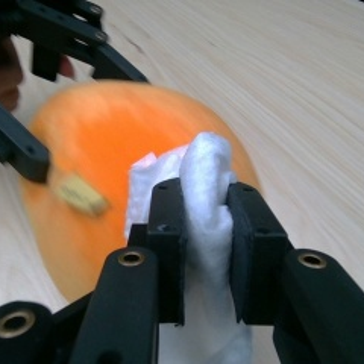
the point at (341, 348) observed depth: 4.7cm
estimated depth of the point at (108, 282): 6.0cm
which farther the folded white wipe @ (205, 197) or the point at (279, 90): the point at (279, 90)
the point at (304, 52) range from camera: 38.1cm
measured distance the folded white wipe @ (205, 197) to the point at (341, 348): 5.0cm
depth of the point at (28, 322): 5.4cm
